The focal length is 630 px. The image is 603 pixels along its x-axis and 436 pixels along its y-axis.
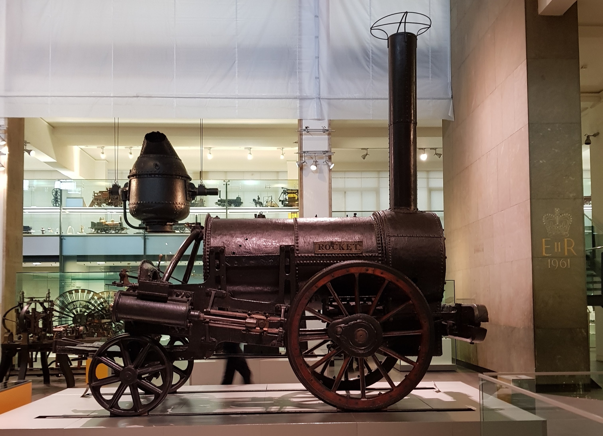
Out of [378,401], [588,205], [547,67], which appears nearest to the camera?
[378,401]

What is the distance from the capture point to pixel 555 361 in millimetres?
7773

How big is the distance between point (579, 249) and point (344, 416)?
13.6 ft

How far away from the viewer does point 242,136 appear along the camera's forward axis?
46.9ft

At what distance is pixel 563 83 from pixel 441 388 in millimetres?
4210

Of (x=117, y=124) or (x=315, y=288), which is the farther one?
(x=117, y=124)

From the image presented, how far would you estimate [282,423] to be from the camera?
513 centimetres

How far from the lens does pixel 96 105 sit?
11266mm

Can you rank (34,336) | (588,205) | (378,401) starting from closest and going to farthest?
(378,401) < (34,336) < (588,205)

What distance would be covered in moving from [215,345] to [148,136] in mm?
2812

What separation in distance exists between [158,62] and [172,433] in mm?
7927

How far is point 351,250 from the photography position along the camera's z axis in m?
5.69

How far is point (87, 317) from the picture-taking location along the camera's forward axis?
34.6 ft

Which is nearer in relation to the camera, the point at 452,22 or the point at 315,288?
the point at 315,288

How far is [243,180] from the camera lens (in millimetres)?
14133

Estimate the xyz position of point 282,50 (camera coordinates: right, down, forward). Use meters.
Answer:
(-0.36, -3.08, 11.51)

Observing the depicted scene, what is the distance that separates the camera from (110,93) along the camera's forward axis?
445 inches

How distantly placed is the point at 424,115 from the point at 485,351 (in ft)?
14.1

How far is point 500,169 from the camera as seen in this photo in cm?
902

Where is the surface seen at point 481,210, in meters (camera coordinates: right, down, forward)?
(2.85, -0.12, 9.91)

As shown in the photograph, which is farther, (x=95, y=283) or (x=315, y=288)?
(x=95, y=283)

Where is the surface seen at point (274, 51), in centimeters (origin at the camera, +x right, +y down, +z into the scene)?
(-50, -305, 1151)

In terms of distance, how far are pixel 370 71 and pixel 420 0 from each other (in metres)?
1.68
